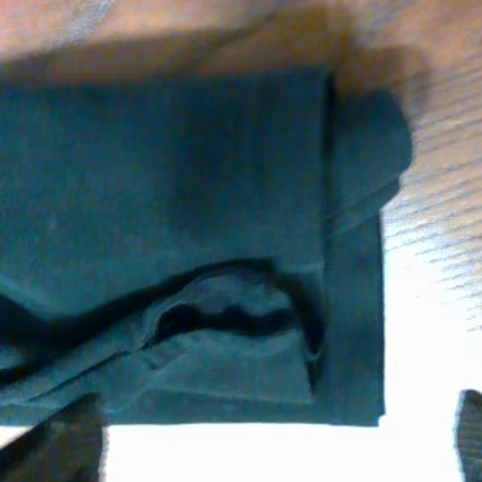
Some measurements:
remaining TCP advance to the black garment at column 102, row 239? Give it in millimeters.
56

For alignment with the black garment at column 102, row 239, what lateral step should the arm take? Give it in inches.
left by 2.0

